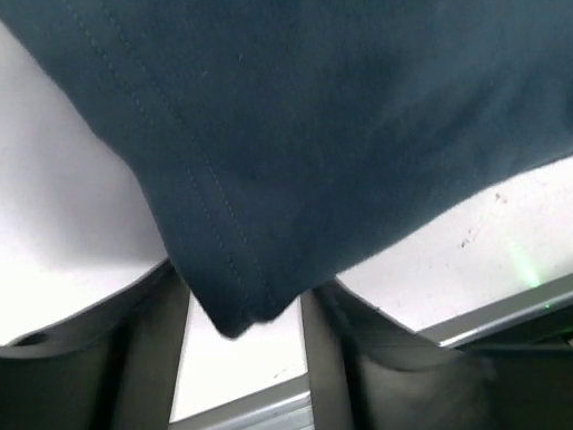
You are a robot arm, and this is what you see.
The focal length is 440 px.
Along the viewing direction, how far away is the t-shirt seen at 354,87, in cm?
Roughly 10.8 centimeters from the viewpoint.
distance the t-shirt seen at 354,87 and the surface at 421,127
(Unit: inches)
About 0.9 inches apart.
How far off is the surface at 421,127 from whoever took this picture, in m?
0.116 meters.
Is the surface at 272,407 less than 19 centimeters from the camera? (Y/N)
N
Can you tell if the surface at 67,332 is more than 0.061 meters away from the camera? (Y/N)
Y
